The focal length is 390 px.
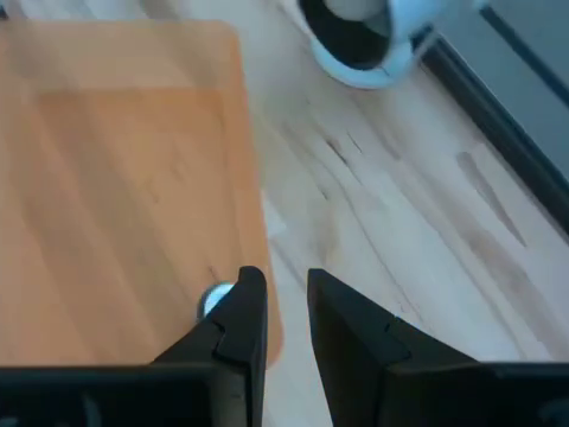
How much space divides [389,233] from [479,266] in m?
0.086

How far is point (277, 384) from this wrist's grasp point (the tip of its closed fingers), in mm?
205

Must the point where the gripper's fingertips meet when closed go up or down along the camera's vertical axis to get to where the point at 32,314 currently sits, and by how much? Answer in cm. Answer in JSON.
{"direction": "down", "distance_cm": 5.3}

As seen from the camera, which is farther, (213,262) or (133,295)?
(213,262)

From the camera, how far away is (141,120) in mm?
329

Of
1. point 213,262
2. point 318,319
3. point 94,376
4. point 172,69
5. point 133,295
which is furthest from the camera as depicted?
point 172,69

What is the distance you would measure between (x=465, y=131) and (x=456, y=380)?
403 millimetres

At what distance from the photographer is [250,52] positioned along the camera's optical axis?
1.234 feet

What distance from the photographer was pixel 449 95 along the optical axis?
41.1 centimetres

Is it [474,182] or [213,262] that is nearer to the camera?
[213,262]

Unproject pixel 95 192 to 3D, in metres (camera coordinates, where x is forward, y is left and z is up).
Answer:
(0.299, 0.153, 0.017)

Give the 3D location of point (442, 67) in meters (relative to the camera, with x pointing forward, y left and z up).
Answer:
(0.405, -0.159, 0.148)

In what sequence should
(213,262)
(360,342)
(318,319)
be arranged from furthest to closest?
(213,262) > (318,319) > (360,342)

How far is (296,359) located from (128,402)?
275mm

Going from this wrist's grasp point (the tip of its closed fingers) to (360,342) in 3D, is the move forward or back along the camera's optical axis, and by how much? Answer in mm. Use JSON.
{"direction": "back", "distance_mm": 42}

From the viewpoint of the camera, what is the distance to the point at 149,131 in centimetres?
32.7

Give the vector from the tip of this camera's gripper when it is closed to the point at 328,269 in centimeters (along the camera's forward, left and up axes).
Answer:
(21.2, -3.5, -2.7)

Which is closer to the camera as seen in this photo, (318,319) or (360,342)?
(360,342)

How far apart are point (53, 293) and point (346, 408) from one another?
0.266 metres

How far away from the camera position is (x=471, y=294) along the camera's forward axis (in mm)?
342

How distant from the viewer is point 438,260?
1.136 ft

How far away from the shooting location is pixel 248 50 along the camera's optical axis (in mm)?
376

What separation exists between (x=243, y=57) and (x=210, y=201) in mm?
153

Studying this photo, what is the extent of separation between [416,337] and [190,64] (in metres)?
0.315

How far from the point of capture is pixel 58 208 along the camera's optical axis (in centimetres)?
28.9

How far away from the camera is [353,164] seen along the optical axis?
14.16 inches

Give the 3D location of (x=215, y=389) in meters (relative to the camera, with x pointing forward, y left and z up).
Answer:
(0.035, 0.007, -0.016)
